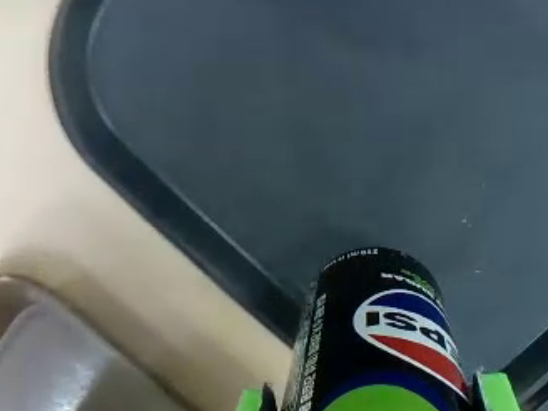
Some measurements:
1. For this photo, is the can at x=375, y=373 or the spot at pixel x=533, y=258 closer to the camera?
the can at x=375, y=373
2. Could you estimate how far the spot at pixel x=319, y=231 is from the camera in mm?
251 mm
3. What's the distance to the spot at pixel x=433, y=141 from the camera position in mm?
238 mm
4. Tell me how far into the scene the spot at pixel x=74, y=67 sits, measured from the camera. (in mm)
240 mm
5. From the camera, how far is the spot at pixel x=181, y=263 in mm?
260 mm
6. Estimate the camera's range to the spot at pixel x=520, y=253. (in mm)
247 mm
7. What distance separates the spot at pixel x=35, y=24 from the can at x=375, y=373 in mm?
205 mm
